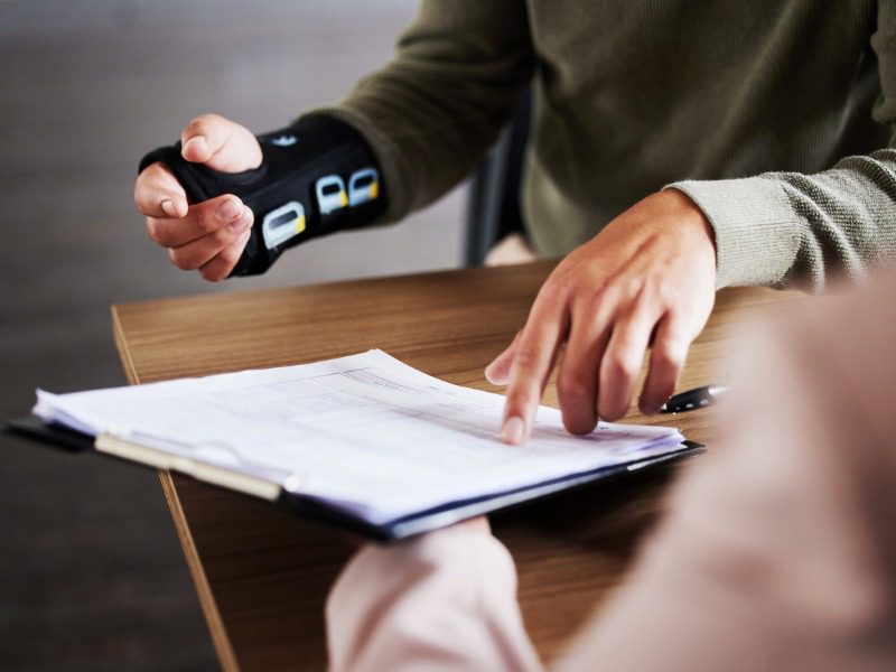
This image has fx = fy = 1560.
| the black pen - width | 12 mm |
| line length the black pen located at (693, 399) to the black clipboard located at (390, 528) | 303 mm |
| max dimension of the black clipboard | 347 mm |
